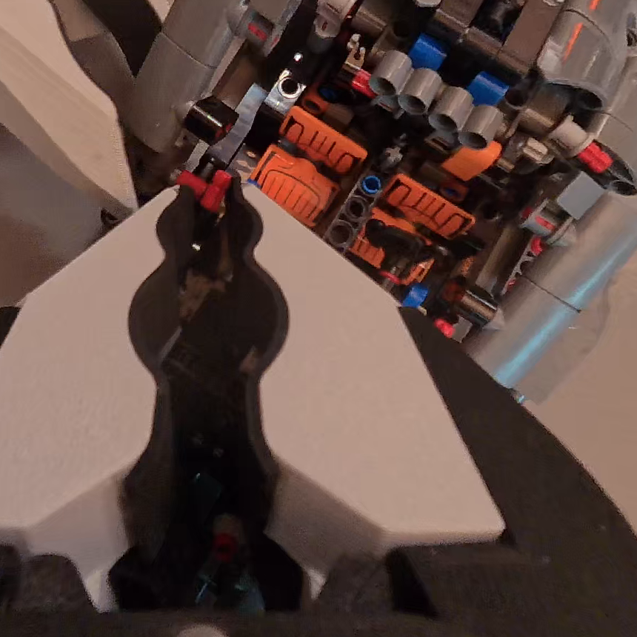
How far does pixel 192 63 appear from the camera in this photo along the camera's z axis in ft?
0.422

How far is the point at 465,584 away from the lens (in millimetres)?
66

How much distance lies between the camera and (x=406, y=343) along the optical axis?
9.3 centimetres

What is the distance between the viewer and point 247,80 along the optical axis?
0.460 ft

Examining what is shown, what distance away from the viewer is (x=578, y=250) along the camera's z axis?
0.146 meters

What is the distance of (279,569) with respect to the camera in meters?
0.142

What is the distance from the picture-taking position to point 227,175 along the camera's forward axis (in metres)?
0.142

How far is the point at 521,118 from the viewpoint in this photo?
148 mm

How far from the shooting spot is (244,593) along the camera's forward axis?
0.135 metres
